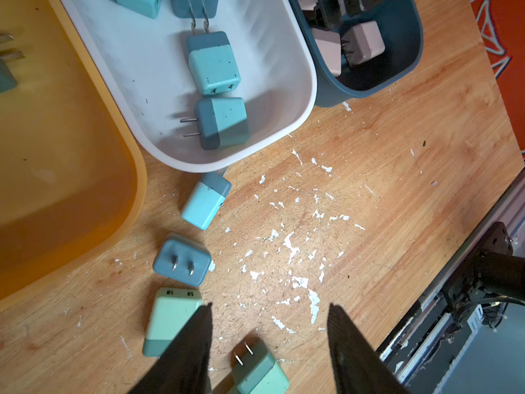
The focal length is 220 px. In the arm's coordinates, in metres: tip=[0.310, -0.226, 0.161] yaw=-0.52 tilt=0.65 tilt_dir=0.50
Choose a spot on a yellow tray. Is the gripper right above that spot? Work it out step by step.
Yellow tray: at (51, 190)
Where the gripper would land: (215, 253)
Error right in the picture ≈ -0.133 m
Error up in the picture ≈ 0.057 m
Picture right, in the arm's axes = (cos(yaw), sin(yaw)) = (cos(-0.52), sin(-0.52)) = (0.868, -0.497)
Picture up, in the arm's axes = (-sin(yaw), cos(yaw)) = (0.497, 0.868)
Move = error right × picture right + error up × picture up = -0.133 × (0.868, -0.497) + 0.057 × (0.497, 0.868) = (-0.087, 0.116) m
New position = tip + move = (0.310, -0.226) + (-0.087, 0.116) = (0.223, -0.110) m
Distance to move = √((-0.087)² + 0.116²) = 0.145 m
Lined up (within 0.02 m)? 0.145 ≥ 0.02, so no
